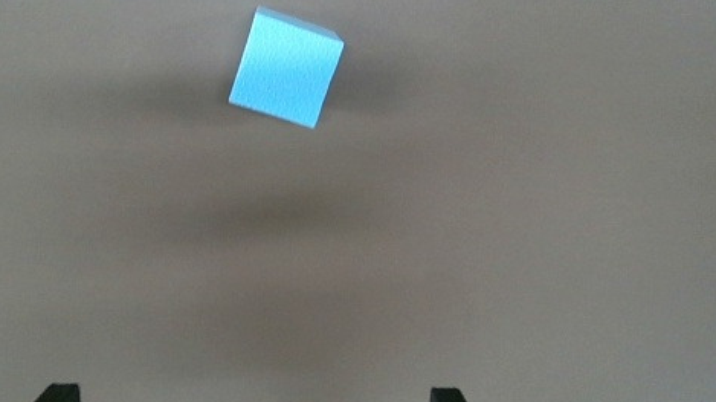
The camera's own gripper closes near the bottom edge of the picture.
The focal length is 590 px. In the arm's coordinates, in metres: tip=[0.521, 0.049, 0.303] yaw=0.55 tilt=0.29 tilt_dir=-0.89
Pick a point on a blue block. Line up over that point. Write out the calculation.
Blue block: at (292, 57)
Spot straight below the gripper: (262, 111)
Error right in the image ≈ 0.022 m
Error up in the image ≈ 0.047 m
Image right, in the arm's axes = (cos(yaw), sin(yaw)) = (cos(0.55), sin(0.55)) = (0.853, 0.523)
Image up, in the arm's axes = (-sin(yaw), cos(yaw)) = (-0.523, 0.853)
Move = error right × image right + error up × image up = 0.022 × (0.853, 0.523) + 0.047 × (-0.523, 0.853) = (-0.006, 0.052) m
Goal = tip + move = (0.521, 0.049) + (-0.006, 0.052) = (0.515, 0.101) m
Length of the move = √((-0.006)² + 0.052²) = 0.052 m
Already lined up (within 0.02 m)? 0.052 ≥ 0.02, so no
